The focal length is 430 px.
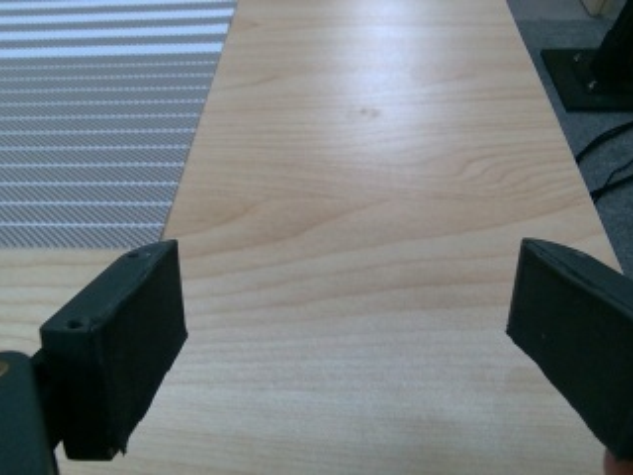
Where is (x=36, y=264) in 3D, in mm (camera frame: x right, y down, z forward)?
(-119, 11, 180)

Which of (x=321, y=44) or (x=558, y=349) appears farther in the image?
(x=321, y=44)

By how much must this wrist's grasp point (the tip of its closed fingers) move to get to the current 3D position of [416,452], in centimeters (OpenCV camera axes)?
(2.3, 5.8, 2.0)

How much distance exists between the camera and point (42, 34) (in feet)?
0.970

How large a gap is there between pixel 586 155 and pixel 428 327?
3.896 feet

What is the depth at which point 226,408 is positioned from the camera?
14.3 cm

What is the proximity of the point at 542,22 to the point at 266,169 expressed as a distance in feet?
5.532

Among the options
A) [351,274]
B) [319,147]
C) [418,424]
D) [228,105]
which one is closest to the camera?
[418,424]

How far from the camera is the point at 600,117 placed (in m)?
1.190

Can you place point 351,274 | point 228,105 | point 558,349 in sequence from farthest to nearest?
point 228,105 → point 351,274 → point 558,349

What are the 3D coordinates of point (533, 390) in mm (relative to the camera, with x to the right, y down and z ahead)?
(72, 51, 142)

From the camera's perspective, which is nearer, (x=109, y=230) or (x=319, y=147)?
(x=109, y=230)

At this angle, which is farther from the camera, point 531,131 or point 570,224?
point 531,131

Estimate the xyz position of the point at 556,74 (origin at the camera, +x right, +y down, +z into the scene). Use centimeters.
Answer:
(71.4, -48.5, 127.8)

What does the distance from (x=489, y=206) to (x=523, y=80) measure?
0.098 meters

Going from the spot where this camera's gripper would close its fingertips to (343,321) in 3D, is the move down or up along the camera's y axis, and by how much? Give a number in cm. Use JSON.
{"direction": "down", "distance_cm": 2.3}

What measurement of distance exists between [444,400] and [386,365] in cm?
2.1

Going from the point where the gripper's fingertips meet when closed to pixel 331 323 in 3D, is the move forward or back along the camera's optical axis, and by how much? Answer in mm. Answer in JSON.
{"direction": "forward", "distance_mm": 46}

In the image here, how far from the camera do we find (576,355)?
0.076 meters

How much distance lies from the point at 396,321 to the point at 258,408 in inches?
2.27

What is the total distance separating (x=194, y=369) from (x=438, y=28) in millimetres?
248

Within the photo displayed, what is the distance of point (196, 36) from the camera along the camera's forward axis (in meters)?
0.282

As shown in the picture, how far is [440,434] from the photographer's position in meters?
0.135

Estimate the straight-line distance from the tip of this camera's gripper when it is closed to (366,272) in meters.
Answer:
0.060

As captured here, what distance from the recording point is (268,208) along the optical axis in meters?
0.192

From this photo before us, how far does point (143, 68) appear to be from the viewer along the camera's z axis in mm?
263

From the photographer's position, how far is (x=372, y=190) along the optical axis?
19.6 centimetres
